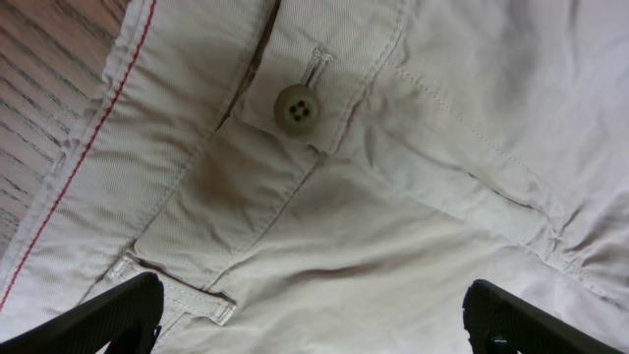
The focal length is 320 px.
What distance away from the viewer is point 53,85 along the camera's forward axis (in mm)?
104

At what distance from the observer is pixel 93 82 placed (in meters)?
0.106

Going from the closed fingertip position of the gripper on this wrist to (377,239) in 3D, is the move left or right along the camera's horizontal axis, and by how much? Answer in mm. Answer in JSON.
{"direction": "right", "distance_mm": 34}

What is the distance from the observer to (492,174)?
16.5 cm

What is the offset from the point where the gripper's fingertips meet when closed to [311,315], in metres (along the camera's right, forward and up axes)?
(-0.002, 0.089, -0.046)

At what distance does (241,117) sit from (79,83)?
0.054 meters

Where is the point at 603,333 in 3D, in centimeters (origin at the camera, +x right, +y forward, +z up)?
(25.0, 27.5, -13.5)

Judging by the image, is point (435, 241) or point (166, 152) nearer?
point (166, 152)

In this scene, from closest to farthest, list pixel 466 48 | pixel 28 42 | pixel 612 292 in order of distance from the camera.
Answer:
pixel 28 42
pixel 466 48
pixel 612 292

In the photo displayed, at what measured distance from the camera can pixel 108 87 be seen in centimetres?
10.7

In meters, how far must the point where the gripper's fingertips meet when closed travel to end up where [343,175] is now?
0.062

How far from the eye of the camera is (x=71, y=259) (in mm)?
134

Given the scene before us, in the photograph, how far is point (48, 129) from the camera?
10.9 cm

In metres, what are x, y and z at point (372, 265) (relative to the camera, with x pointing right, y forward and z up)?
(0.032, 0.176, -0.048)

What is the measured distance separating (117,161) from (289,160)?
66 mm

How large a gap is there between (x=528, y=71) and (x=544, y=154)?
0.051 meters

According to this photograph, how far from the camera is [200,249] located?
146mm

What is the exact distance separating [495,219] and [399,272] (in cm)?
6.3

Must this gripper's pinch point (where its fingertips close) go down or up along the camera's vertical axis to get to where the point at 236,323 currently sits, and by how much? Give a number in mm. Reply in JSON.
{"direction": "down", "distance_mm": 46}

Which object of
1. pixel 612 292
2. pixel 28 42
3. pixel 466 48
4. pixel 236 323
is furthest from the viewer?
pixel 612 292

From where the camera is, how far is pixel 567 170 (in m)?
0.176

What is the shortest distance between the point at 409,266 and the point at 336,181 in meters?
0.077

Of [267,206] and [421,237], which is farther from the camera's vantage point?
[421,237]

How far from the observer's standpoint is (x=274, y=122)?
0.126 metres

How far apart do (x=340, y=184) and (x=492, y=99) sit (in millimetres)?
79

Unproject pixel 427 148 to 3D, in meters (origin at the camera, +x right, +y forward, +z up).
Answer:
(0.052, 0.148, 0.013)

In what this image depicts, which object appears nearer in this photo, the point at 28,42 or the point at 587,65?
the point at 28,42
